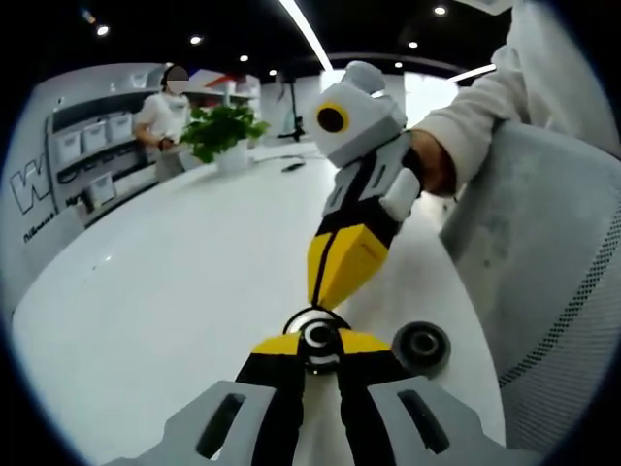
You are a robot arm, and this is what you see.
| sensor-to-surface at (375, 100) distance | 12.6 cm |
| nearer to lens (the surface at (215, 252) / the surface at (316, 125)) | the surface at (316, 125) |
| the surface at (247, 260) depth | 23.1 cm |
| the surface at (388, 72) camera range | 336.5 cm |
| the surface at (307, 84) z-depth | 375.2 cm |
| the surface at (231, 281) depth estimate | 20.1 cm |
